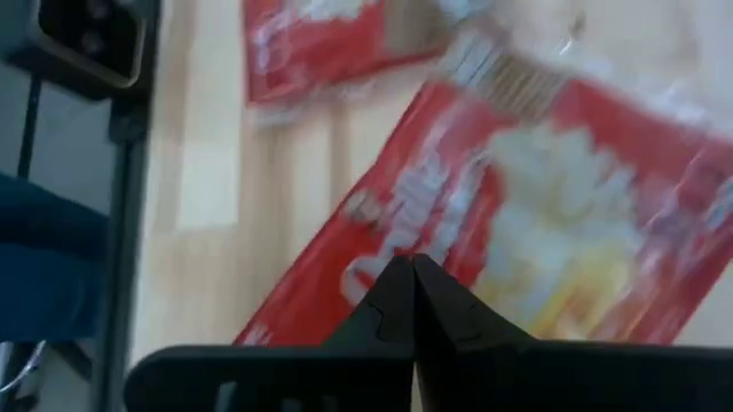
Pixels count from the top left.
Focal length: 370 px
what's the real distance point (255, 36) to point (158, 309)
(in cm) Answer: 13.1 centimetres.
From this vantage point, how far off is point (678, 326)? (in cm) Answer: 9.8 centimetres.
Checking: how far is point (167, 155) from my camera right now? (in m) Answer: 0.177 metres.
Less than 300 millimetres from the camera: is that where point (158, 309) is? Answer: Yes.
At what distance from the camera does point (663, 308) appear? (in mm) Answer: 100 millimetres.
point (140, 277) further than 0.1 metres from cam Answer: Yes.
